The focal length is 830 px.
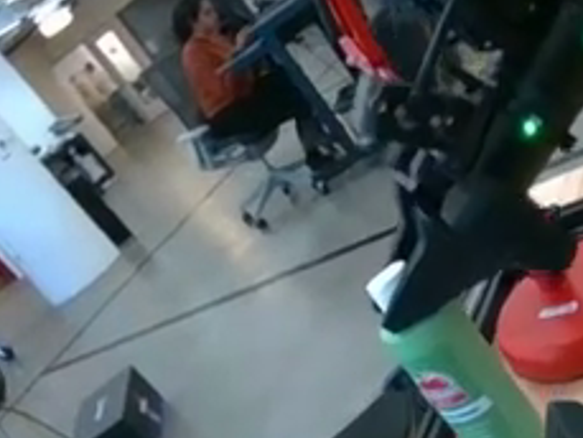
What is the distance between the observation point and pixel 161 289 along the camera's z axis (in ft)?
16.505

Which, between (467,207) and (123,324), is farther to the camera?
(123,324)

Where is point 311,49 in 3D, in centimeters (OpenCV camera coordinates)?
(12.2, -86.9, 437.5)

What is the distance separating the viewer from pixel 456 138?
43.7 centimetres

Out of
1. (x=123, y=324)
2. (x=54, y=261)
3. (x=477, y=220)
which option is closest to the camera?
(x=477, y=220)

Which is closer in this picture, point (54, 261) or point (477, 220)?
point (477, 220)

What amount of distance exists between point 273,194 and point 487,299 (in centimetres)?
446.3

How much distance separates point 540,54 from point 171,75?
14.446 ft

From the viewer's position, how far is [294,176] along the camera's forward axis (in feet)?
16.297

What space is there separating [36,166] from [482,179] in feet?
18.262

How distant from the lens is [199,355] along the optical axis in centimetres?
375.6

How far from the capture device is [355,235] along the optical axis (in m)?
3.722

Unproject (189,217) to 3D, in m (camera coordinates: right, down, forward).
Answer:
(-0.684, 0.001, 5.915)

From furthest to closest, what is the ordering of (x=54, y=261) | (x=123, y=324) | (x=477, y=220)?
(x=54, y=261) > (x=123, y=324) > (x=477, y=220)

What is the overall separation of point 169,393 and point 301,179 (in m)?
1.761

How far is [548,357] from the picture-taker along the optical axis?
22.16 inches

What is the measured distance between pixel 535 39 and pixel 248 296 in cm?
362.8

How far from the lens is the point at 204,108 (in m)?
4.472

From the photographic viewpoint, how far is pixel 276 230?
4.581 m

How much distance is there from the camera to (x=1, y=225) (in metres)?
5.587

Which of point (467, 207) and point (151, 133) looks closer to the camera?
point (467, 207)

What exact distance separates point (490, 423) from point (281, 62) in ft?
12.671

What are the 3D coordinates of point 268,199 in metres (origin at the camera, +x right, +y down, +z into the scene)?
(-0.121, -0.109, 5.106)
